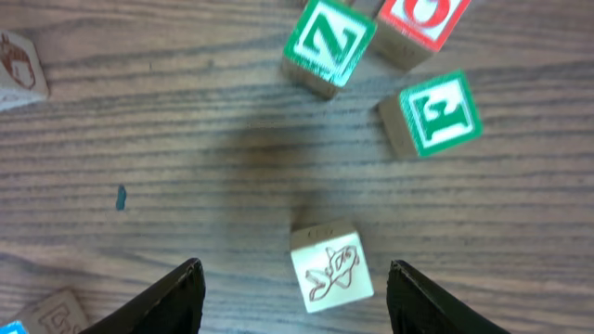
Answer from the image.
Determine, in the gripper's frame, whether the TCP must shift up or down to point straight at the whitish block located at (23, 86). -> up
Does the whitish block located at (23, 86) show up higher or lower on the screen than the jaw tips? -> higher
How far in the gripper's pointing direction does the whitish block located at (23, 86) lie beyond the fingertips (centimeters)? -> ~7.2 centimeters
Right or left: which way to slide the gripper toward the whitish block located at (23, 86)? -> left
